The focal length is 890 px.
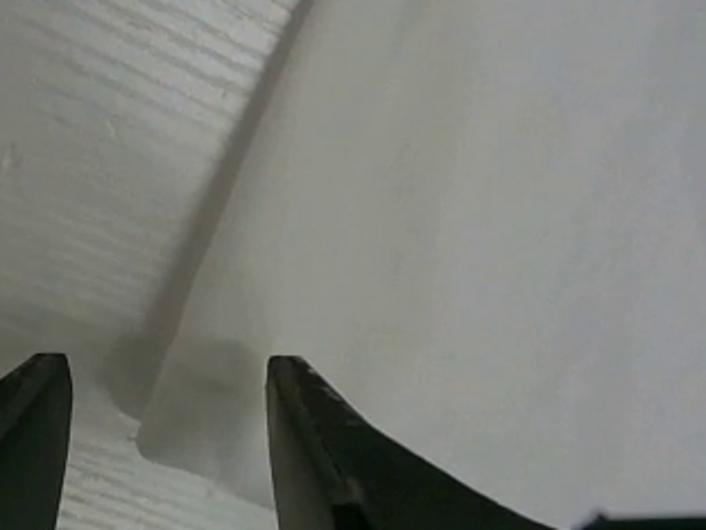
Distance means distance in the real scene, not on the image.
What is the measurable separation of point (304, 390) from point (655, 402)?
0.14 meters

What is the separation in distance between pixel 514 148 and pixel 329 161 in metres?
0.04

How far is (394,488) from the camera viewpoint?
0.09m

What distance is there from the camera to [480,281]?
0.20 metres

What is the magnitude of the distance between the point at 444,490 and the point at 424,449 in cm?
11.1

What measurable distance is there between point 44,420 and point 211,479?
58 millimetres

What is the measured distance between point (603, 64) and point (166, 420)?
12.0cm

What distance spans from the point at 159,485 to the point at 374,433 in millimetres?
79

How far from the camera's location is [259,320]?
0.17 meters

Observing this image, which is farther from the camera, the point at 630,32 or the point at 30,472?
the point at 630,32

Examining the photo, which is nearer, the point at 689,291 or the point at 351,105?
the point at 351,105

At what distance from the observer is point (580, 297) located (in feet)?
0.70

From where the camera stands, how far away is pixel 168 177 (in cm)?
15.8

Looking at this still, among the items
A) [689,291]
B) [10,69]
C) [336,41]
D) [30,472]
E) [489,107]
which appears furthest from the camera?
[689,291]

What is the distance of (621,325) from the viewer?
8.68 inches

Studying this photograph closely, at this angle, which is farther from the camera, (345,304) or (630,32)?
(630,32)

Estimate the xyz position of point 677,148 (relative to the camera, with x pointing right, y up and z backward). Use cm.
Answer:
(7.3, 2.6, -21.7)

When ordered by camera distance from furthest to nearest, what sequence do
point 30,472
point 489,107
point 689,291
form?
point 689,291, point 489,107, point 30,472

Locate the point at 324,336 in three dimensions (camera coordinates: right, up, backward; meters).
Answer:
(-0.006, -0.015, -0.181)

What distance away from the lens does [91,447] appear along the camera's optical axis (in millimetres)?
161

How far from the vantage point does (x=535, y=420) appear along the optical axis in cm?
21.4

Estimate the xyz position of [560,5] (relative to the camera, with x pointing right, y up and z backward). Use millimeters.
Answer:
(42, 53, -193)

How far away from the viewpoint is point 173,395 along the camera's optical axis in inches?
6.60
